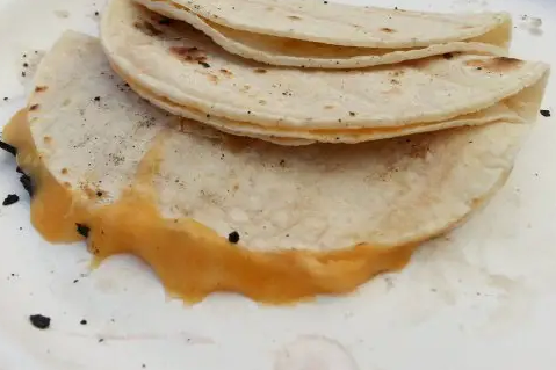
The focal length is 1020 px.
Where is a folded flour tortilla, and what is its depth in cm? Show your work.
Position in the image: (237, 186)
Edges: (19, 158), (464, 218)
Span in pixels = √((464 − 19)² + (218 − 158)²) = 449 px
Real span ≈ 12.8 cm
Depth = focal length × real span ÷ span in pixels = 1020 × 12.8 ÷ 449 = 29.1 cm
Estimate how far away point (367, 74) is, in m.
0.306
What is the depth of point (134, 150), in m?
0.299
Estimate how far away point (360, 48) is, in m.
0.311
